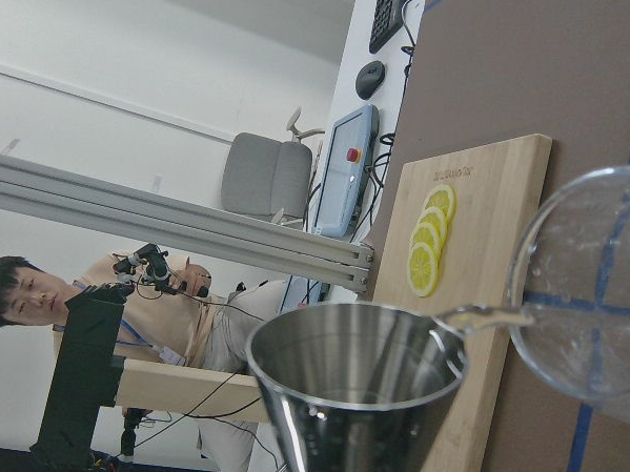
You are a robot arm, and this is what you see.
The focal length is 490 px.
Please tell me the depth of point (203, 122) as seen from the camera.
Point (203, 122) sits about 256.1 cm away.
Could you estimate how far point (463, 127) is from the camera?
Roughly 56.9 cm from the viewpoint.
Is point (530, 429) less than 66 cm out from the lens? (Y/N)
Y.
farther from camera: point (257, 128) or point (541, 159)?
The farther one is point (257, 128).
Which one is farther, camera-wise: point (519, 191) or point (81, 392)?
Point (81, 392), I'd say.
